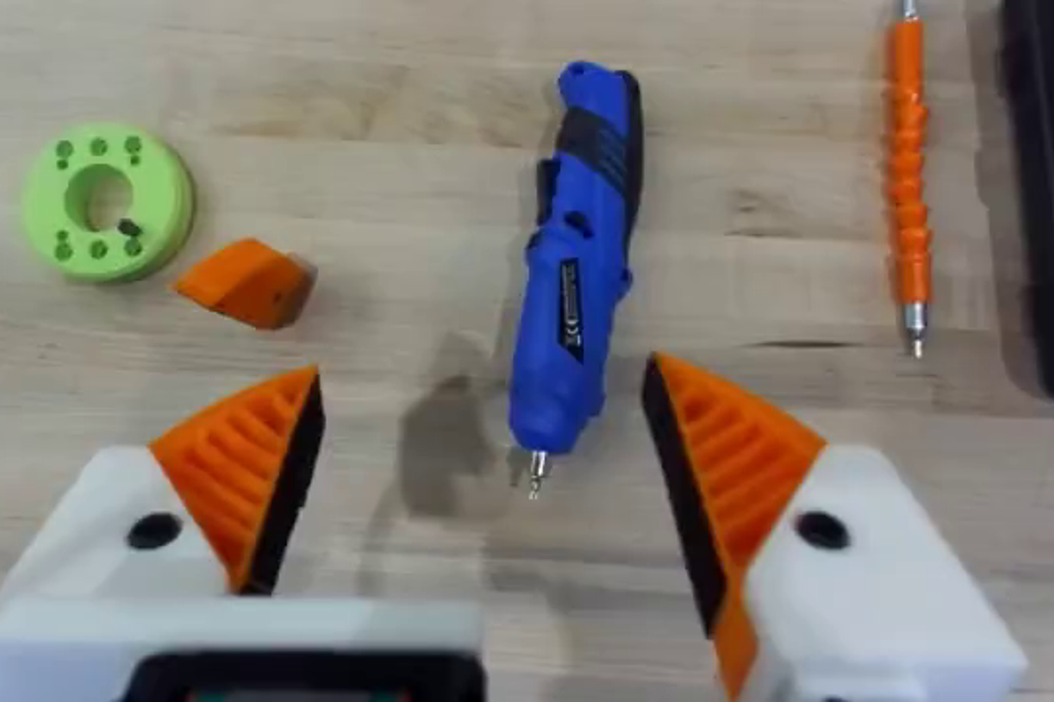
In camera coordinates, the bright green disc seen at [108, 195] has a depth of 407 millimetres.
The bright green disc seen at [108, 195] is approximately 92 millimetres in width.
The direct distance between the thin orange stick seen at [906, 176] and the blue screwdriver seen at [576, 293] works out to 196 millimetres.
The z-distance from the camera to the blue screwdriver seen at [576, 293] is 350 millimetres.
